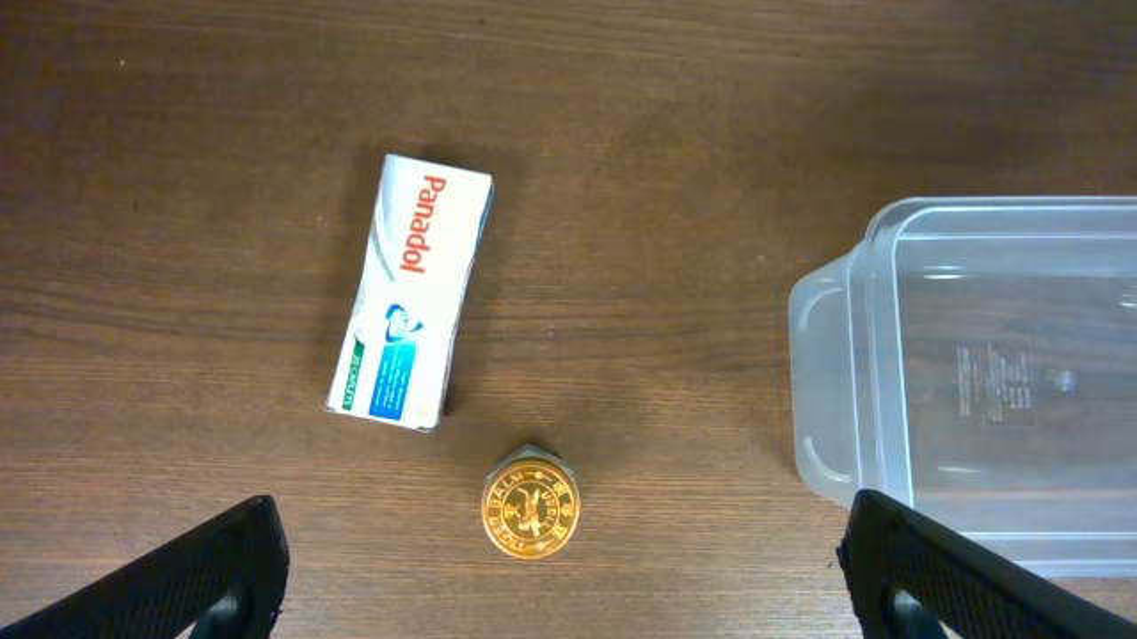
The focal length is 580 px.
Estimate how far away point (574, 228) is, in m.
0.30
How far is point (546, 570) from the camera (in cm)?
27.9
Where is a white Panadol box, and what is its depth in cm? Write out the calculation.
Position in the image: (432, 205)
Endpoints: (381, 420), (441, 166)
Apparent span = √((441 − 381)² + (420 − 166)²) = 261 px
Physical span ≈ 12.0 cm
Depth = focal length × physical span / apparent span = 580 × 12.0 / 261 = 26.7 cm
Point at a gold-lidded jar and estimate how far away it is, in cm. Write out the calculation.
Position in the image: (530, 496)
Endpoints: (493, 543), (568, 469)
Apparent span = √((568 − 493)² + (543 − 469)²) = 105 px
Physical span ≈ 4.2 cm
Depth = focal length × physical span / apparent span = 580 × 4.2 / 105 = 23.2 cm
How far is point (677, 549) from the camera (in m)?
0.28
